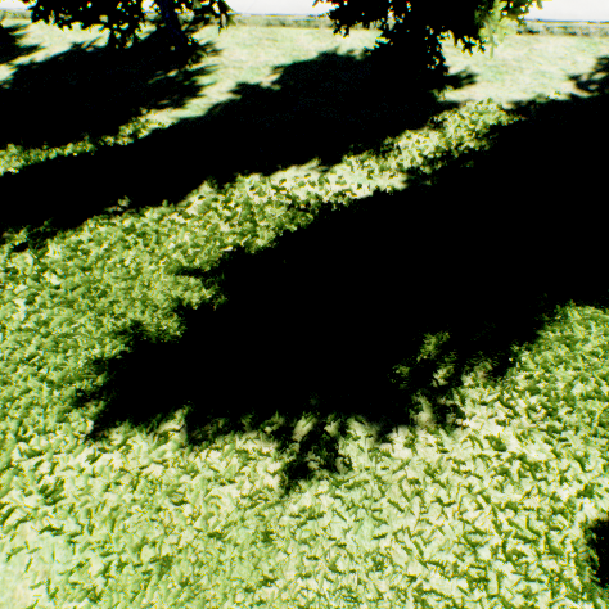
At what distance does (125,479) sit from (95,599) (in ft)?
2.81

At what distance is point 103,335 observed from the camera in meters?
4.54

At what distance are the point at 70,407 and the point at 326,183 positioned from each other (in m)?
4.26

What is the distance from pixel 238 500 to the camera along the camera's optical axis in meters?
3.11

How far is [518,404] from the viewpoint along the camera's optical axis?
3.31 m

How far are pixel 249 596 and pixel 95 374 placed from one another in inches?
103

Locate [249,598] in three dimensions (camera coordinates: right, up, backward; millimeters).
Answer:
(-375, -2040, -2732)

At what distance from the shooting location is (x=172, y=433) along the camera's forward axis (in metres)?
3.65

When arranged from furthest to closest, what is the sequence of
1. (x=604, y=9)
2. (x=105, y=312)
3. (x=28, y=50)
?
(x=28, y=50), (x=604, y=9), (x=105, y=312)

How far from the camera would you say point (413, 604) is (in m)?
2.54

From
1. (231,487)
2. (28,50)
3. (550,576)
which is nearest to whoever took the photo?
(550,576)

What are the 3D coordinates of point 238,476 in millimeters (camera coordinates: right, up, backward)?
(-536, -1416, -3326)

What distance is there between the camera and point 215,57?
9810 mm

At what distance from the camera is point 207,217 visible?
579cm

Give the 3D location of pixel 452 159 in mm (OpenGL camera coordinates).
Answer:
(2238, 2142, -6185)

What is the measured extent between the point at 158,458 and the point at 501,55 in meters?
9.02

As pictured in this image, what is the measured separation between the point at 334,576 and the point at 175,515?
1.31 metres

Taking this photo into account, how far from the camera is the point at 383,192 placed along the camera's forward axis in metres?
5.88

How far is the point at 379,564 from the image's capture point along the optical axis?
2715 mm

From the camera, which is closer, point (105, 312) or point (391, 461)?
point (391, 461)

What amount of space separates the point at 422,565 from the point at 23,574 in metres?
2.92

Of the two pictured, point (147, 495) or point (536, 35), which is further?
point (536, 35)
